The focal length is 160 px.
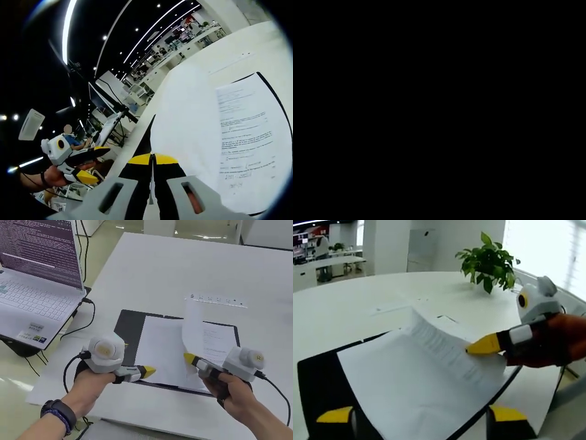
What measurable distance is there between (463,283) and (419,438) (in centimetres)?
108.8

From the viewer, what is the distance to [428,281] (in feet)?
3.311

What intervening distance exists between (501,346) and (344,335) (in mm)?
389

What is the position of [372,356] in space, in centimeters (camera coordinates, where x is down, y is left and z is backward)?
(5.9, 15.0, -32.9)

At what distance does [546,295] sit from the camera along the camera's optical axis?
0.218 meters

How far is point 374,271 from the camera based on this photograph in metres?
2.583

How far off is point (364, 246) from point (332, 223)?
4998 mm

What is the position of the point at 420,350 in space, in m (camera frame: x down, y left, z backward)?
(0.049, 0.045, -0.371)

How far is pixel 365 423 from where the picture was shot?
0.196 m

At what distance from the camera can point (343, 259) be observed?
2.127 m

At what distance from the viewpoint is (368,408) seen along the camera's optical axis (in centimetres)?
22.0

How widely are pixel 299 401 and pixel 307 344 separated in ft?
0.630

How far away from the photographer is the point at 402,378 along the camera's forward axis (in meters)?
0.292

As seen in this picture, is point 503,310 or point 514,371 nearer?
point 514,371

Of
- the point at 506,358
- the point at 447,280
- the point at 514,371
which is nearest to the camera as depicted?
the point at 506,358

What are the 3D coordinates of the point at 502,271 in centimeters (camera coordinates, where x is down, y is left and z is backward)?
(-32.8, -36.0, -79.4)

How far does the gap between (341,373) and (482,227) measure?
2922 millimetres

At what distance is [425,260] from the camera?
3.288 metres

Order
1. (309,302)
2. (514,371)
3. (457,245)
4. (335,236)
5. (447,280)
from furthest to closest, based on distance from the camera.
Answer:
(335,236)
(457,245)
(447,280)
(309,302)
(514,371)

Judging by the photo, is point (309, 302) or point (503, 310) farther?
point (503, 310)

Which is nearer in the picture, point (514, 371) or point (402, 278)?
point (514, 371)

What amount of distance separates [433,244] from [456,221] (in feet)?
2.357

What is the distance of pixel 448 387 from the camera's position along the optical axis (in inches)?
11.27
